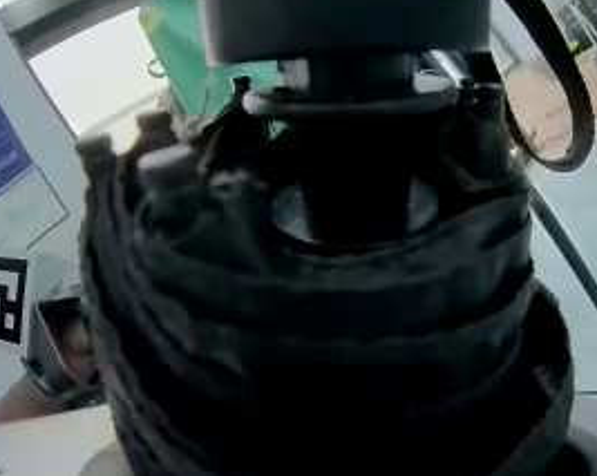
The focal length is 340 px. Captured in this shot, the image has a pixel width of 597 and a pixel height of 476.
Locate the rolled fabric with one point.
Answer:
[323, 343]

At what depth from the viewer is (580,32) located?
7.363ft

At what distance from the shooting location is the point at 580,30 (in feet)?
7.336

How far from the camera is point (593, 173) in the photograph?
1594 millimetres

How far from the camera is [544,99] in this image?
2.121 metres

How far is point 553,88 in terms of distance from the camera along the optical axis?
78.92 inches
